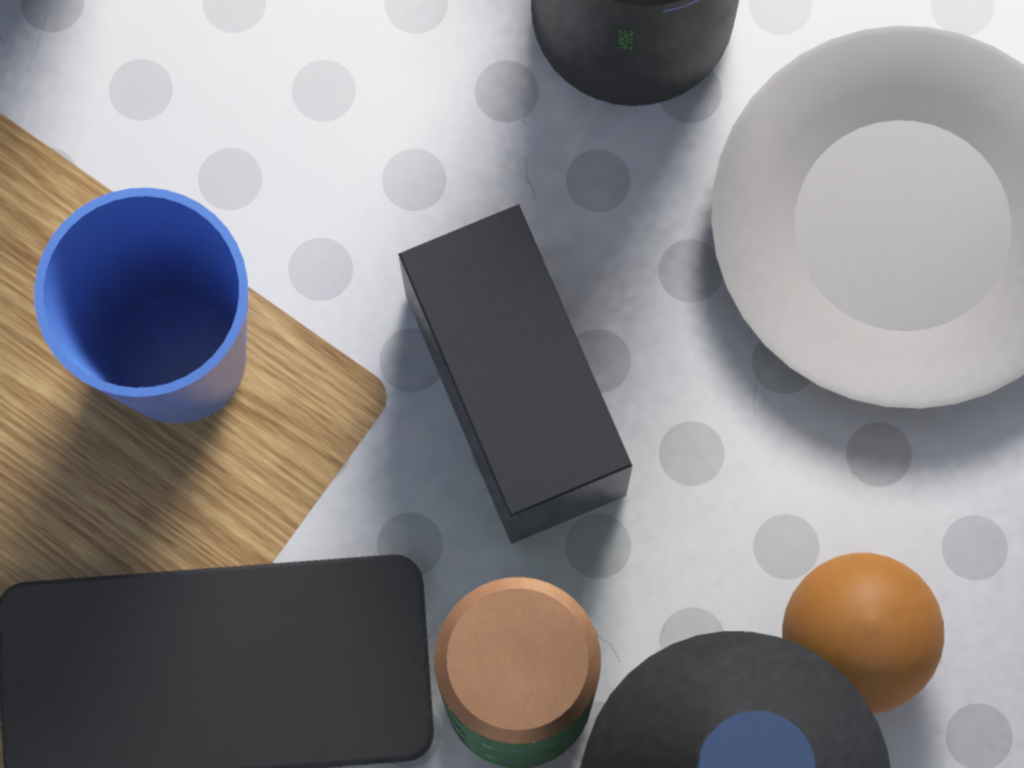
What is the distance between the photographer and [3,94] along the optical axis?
114.9 cm

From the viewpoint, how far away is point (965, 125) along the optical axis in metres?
1.14

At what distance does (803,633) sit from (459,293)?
167 mm

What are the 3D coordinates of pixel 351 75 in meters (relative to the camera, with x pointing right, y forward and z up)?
(-0.060, 1.150, 0.115)

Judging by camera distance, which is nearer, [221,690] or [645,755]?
[645,755]

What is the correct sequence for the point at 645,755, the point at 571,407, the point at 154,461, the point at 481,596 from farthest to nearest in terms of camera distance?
1. the point at 154,461
2. the point at 571,407
3. the point at 481,596
4. the point at 645,755

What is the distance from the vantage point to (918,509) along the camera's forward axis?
1.12 m

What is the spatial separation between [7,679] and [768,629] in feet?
0.90

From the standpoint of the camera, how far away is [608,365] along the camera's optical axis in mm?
1130

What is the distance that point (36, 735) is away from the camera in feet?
3.60

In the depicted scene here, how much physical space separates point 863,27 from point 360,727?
32.0 cm

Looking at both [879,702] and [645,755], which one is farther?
[879,702]

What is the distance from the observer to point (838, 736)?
33.23 inches

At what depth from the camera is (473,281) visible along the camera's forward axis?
1.06m

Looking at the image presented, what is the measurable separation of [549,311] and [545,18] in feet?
0.37

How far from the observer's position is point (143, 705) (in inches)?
43.26

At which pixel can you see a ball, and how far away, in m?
(869, 625), 1.054 m

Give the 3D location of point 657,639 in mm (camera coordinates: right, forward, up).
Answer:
(52, 1111, -92)

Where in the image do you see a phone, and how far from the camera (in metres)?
[218,667], 1.101 metres
